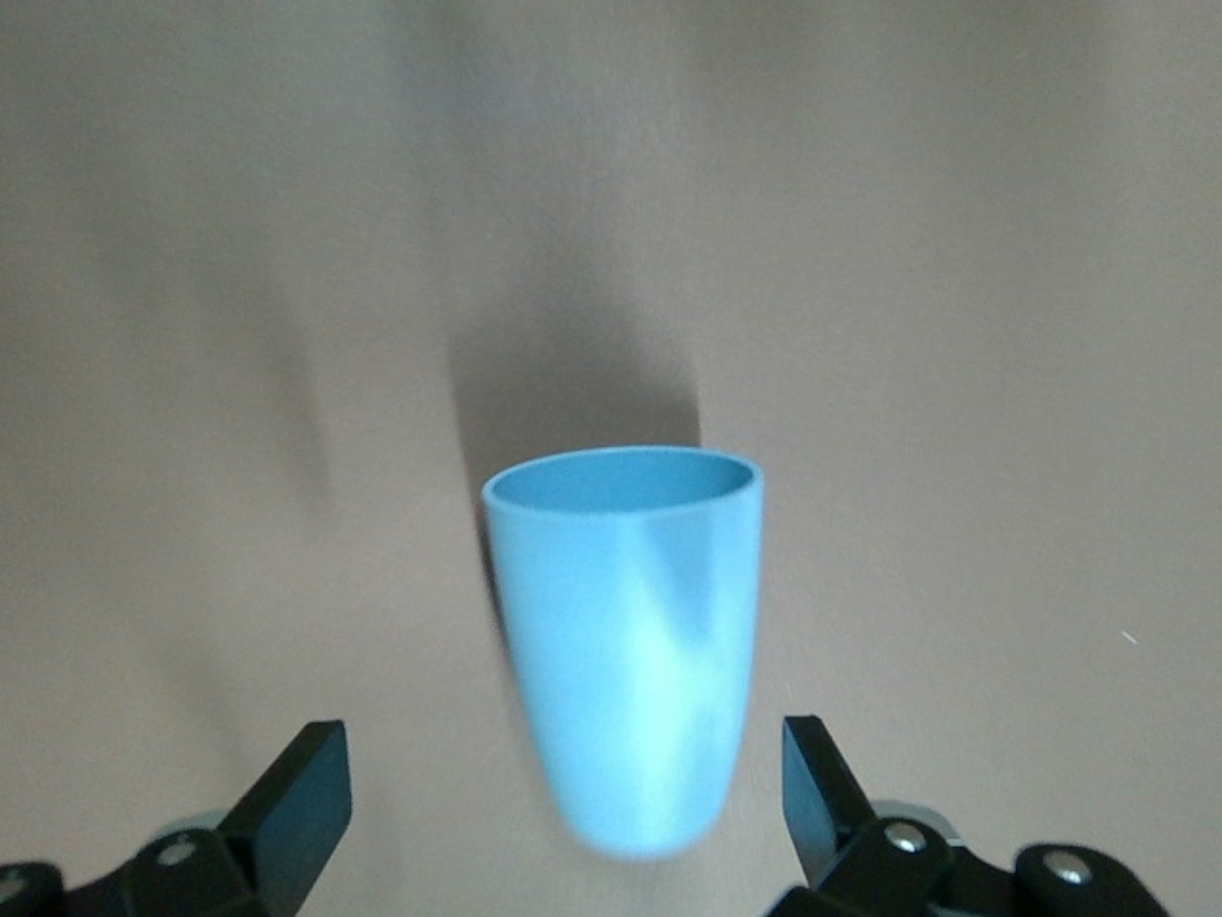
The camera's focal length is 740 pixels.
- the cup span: 11.9 centimeters
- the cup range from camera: 17.9 centimeters
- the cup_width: 6.8 centimeters
